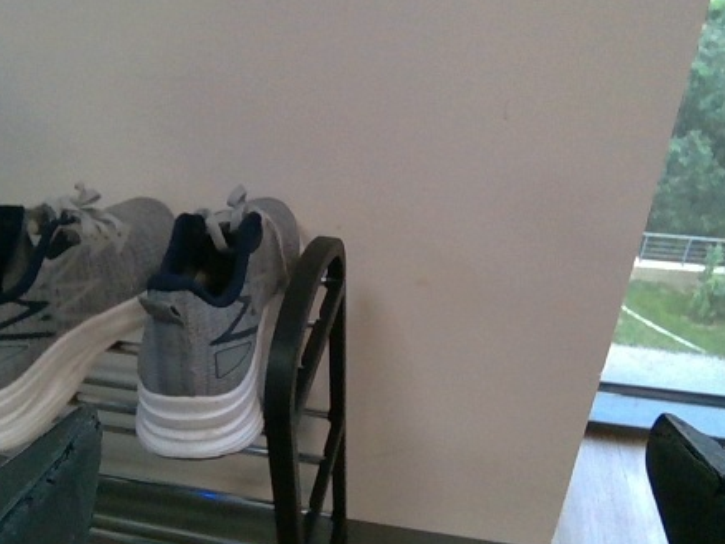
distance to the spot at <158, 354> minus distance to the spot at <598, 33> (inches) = -4.6
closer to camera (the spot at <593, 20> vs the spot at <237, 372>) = spot at <237, 372>
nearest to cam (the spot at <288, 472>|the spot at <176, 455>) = spot at <176, 455>
